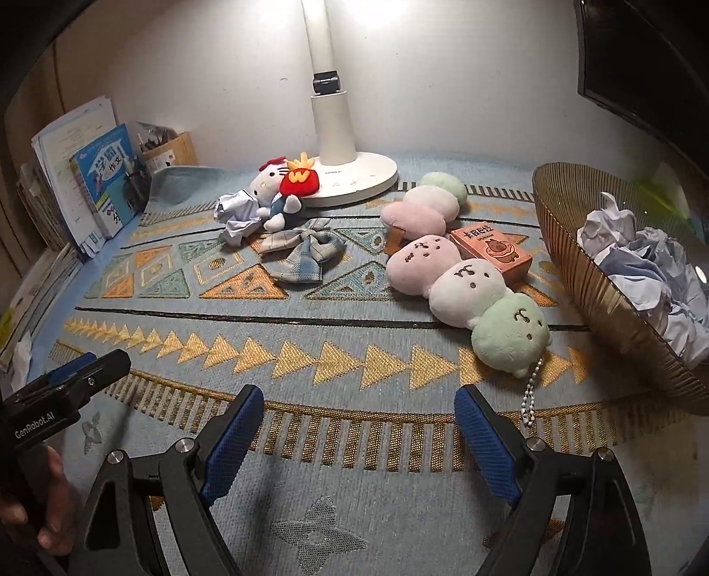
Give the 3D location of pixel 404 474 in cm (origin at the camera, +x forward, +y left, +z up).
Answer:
(10.9, -2.1, -7.3)

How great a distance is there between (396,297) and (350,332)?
0.04 metres

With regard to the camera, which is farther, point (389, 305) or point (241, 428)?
point (389, 305)

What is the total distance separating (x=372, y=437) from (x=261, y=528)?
2.88 inches

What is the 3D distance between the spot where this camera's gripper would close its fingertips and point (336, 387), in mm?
18

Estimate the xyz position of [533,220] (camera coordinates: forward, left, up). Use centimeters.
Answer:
(22.9, -18.3, 9.7)

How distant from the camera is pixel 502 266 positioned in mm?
162

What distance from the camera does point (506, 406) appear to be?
0.12m

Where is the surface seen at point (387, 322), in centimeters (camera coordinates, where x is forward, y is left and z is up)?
(16.7, -1.8, -0.5)

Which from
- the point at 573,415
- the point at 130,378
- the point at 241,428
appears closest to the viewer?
the point at 241,428

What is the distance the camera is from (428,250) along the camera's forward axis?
0.530ft

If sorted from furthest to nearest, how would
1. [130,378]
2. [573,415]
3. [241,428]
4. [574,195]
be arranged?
[574,195] → [130,378] → [573,415] → [241,428]

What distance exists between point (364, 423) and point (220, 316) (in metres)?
0.13

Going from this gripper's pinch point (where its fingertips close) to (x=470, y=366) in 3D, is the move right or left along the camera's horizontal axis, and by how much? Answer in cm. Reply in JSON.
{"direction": "right", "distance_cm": 6.2}

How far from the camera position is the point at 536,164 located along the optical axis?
31.1 cm

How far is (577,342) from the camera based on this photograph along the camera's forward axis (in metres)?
0.14

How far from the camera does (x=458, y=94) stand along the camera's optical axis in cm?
26.5

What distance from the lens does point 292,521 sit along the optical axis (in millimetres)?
98

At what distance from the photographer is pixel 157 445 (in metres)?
0.12

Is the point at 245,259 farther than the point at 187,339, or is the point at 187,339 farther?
the point at 245,259

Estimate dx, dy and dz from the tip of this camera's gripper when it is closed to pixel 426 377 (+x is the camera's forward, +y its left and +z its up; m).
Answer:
(0.011, -0.036, 0.003)

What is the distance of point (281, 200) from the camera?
0.23 metres

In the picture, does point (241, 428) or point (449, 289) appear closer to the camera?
point (241, 428)

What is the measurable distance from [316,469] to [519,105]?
46.7 centimetres

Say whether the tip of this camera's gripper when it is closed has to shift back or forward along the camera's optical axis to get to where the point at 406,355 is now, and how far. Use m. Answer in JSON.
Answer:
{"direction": "forward", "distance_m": 0.021}

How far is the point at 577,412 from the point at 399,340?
0.12 m

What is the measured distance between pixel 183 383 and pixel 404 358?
14.3 centimetres
